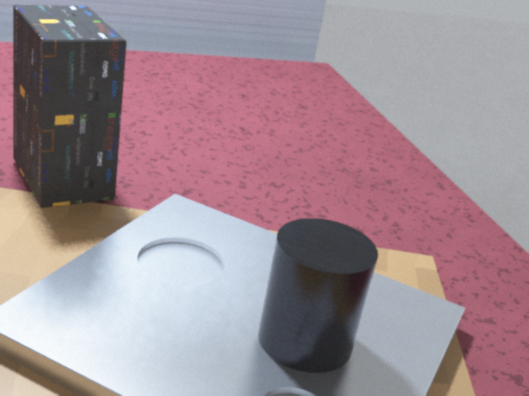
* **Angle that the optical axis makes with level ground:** 27°
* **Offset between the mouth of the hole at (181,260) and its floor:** 0.3 centimetres
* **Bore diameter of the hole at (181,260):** 4.6 centimetres
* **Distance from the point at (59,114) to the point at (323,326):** 19.9 centimetres
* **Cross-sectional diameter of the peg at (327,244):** 4.5 centimetres
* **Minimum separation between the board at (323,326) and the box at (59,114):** 3.4 centimetres
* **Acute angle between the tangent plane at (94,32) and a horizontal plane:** 0°
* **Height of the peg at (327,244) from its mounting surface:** 5.4 centimetres
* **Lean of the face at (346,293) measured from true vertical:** 0°
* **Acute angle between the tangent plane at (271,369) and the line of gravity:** 90°
